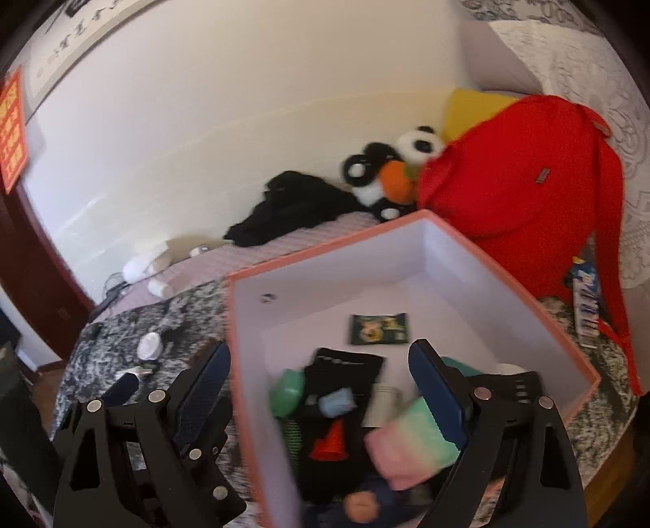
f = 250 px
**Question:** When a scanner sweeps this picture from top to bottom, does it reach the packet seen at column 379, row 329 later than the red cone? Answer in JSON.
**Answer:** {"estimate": "no"}

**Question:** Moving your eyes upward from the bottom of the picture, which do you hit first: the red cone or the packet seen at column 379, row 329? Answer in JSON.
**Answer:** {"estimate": "the red cone"}

